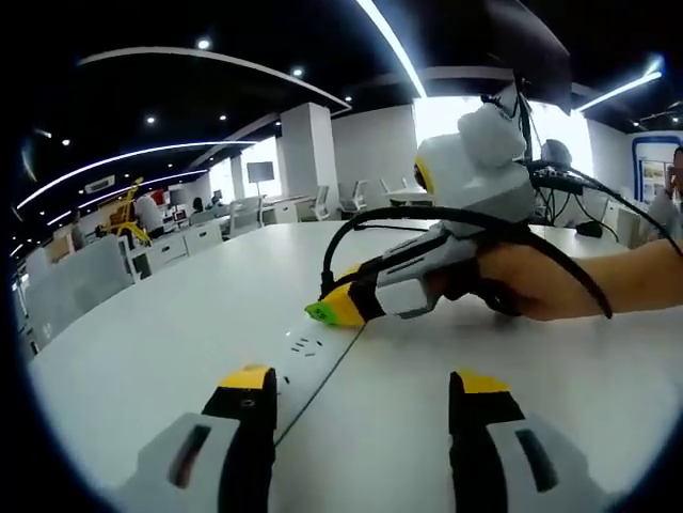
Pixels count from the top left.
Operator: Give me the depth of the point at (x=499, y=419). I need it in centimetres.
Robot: 6.6 cm
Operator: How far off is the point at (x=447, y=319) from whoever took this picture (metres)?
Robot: 0.193 m
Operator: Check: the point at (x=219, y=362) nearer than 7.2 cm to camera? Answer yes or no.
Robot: no
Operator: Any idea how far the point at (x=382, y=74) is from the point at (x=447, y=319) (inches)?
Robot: 160.1 in
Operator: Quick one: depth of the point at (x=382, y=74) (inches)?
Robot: 107.7 in
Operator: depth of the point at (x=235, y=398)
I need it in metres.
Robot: 0.075 m
